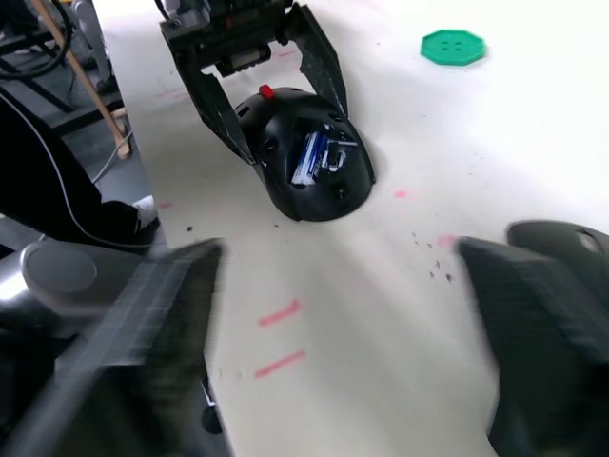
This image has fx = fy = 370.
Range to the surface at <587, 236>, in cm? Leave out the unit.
15.4
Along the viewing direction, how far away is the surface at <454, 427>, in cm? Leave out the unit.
13.1
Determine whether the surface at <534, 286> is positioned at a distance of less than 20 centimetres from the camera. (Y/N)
Y
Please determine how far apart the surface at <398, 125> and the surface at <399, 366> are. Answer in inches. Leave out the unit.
5.9
